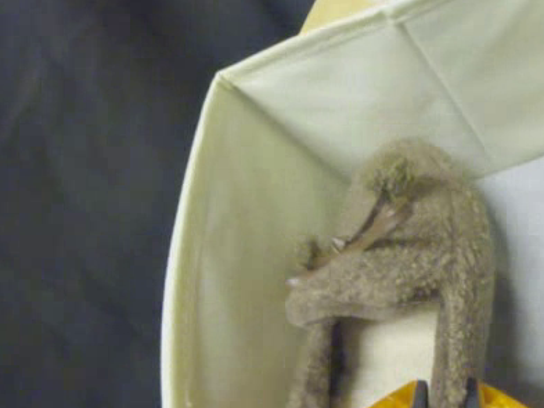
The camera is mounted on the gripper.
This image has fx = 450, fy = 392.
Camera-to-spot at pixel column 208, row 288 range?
173 mm
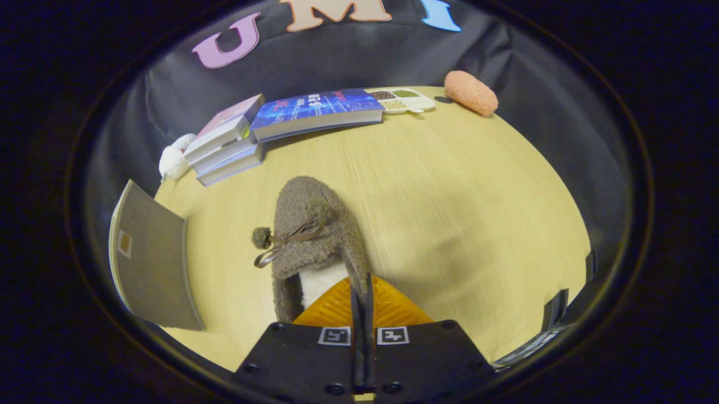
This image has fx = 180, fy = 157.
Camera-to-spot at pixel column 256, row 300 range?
185 mm
